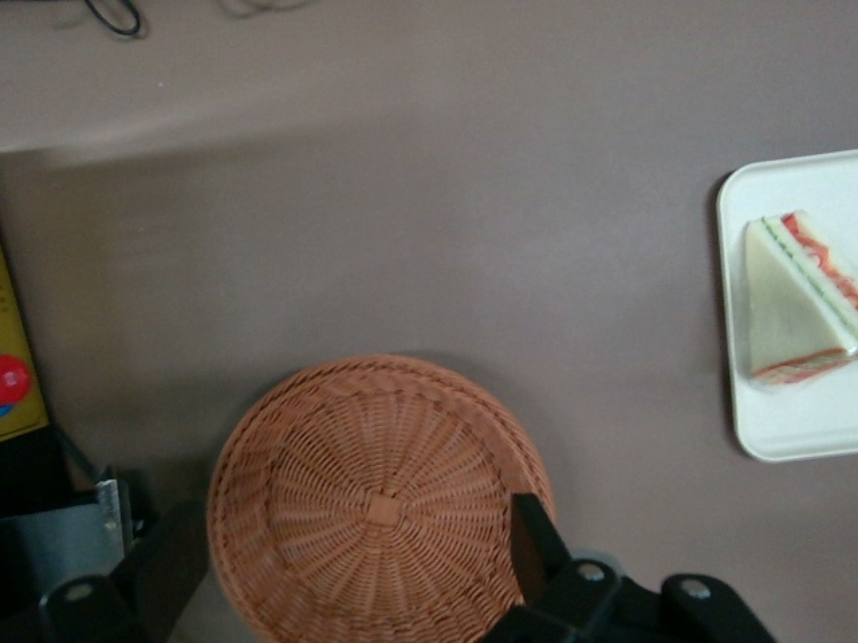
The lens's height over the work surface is 47 centimeters.
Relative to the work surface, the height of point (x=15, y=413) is 5 centimeters.
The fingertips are 31 centimeters off the work surface.
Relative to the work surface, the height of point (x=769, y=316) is 2 centimeters.
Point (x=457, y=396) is 5 centimeters above the work surface.
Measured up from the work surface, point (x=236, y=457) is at 5 centimeters.
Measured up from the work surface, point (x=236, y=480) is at 4 centimeters.
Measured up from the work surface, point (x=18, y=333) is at 2 centimeters.
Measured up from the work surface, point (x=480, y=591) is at 3 centimeters.
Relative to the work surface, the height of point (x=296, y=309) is 0 centimeters.
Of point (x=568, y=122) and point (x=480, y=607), point (x=480, y=607) is higher.
